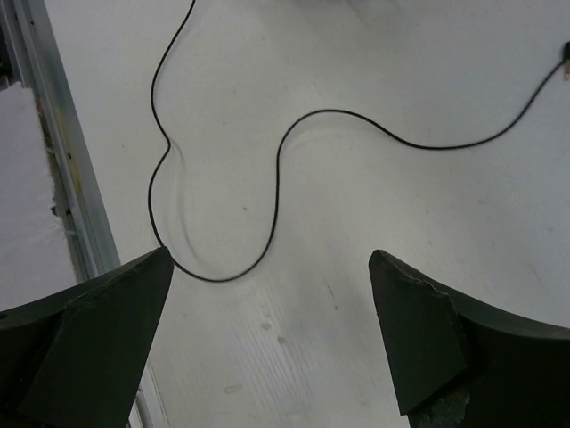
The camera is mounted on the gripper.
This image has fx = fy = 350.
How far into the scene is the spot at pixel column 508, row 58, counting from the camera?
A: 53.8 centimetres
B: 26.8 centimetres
B
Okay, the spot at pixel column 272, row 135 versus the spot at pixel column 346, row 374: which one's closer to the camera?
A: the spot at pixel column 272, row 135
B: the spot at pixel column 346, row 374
B
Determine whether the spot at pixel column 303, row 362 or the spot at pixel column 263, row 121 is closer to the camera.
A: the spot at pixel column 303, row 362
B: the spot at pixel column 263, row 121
A
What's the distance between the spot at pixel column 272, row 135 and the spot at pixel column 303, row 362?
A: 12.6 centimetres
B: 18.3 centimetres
B
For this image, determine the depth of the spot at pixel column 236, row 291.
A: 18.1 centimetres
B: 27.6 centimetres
B
